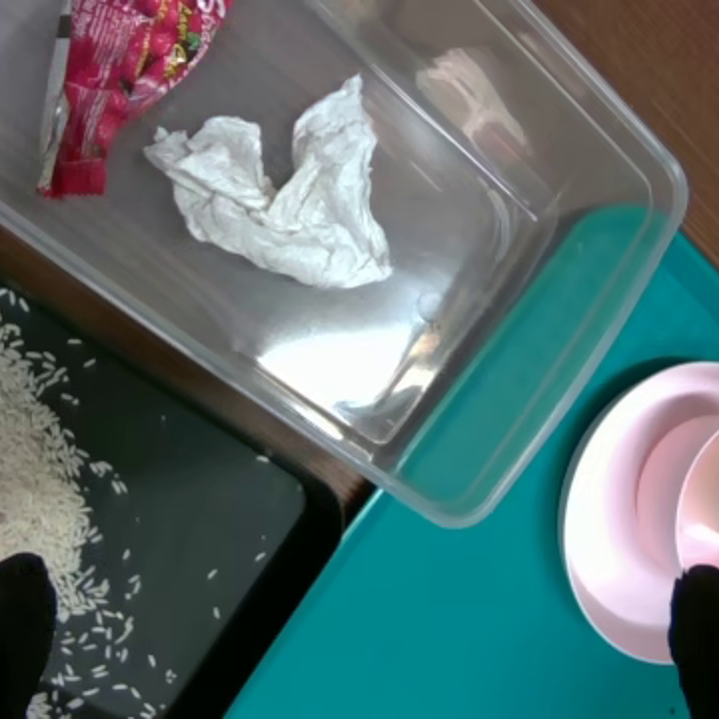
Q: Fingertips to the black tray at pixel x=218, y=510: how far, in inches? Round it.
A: 10 in.
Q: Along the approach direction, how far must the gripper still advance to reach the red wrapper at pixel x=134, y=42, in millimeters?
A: Estimated 239 mm.
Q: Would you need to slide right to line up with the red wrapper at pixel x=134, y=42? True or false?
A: false
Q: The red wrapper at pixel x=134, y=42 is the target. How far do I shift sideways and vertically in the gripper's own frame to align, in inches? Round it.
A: It's 4 in left and 3 in up in the gripper's frame.
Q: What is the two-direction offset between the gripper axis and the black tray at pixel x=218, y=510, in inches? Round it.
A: In gripper coordinates, pointing the fingers straight at the black tray at pixel x=218, y=510 calls for a shift of 3 in left and 6 in down.
